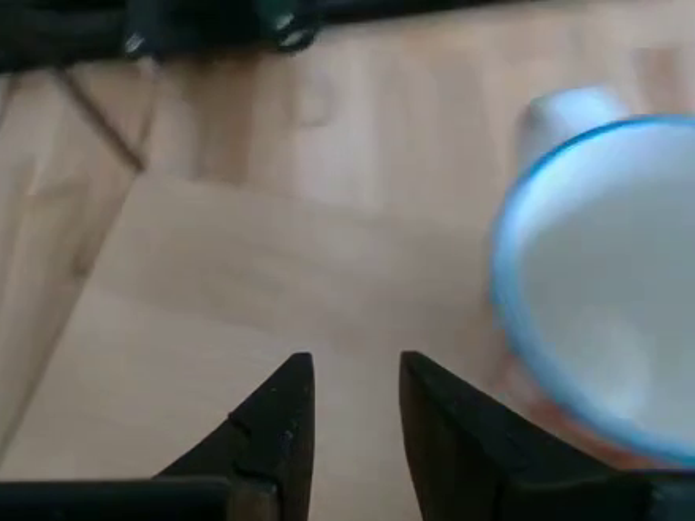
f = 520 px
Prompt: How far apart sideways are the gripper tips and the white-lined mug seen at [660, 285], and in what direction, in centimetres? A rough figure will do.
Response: right by 7 centimetres

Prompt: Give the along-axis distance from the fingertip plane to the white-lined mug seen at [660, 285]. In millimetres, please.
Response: 13 millimetres

